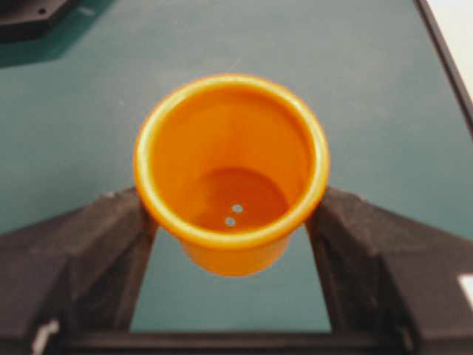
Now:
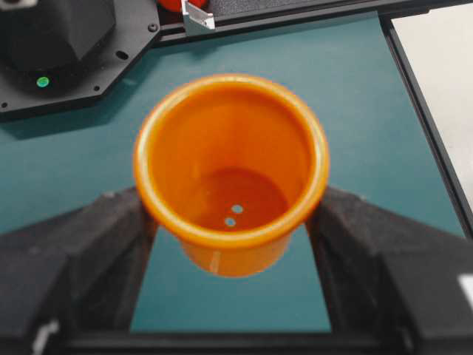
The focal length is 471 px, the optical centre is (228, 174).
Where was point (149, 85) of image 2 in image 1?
[112, 16]
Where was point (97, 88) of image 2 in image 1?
[43, 11]
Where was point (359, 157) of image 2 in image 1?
[372, 113]
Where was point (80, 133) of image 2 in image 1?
[19, 70]
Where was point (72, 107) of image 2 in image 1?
[10, 37]
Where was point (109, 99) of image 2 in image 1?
[59, 30]
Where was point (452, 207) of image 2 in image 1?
out of view
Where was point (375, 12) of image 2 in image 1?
out of view
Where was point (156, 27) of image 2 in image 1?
out of view
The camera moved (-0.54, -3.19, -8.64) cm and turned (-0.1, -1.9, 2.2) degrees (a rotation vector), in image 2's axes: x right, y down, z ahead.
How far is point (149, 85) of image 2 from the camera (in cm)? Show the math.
In image 1: (112, 16)
Lens distortion: small
Corrected for the turn = (112, 16) rotated by (0.1, 1.9, -2.2) degrees = (122, 21)
Parallax in y = 21 − 85 = -64 px
Pixels from centre = 21 − 174 = -153 px
Depth = (focal length × move down − pixels from centre × move ahead) ÷ parallax = (471 × (-3.19) − (-153) × (-8.64)) ÷ (-64) = (-1502.49 − 1321.92) ÷ (-64) = -2824.41 ÷ (-64) = 44.1 cm
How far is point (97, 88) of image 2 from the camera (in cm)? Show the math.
In image 1: (43, 11)
Lens distortion: small
Corrected for the turn = (43, 11) rotated by (0.1, 1.9, -2.2) degrees = (55, 19)
Parallax in y = 19 − 88 = -69 px
Pixels from centre = 19 − 174 = -155 px
Depth = (focal length × move down − pixels from centre × move ahead) ÷ parallax = (471 × (-3.19) − (-155) × (-8.64)) ÷ (-69) = (-1502.49 − 1339.2) ÷ (-69) = -2841.69 ÷ (-69) = 41.2 cm
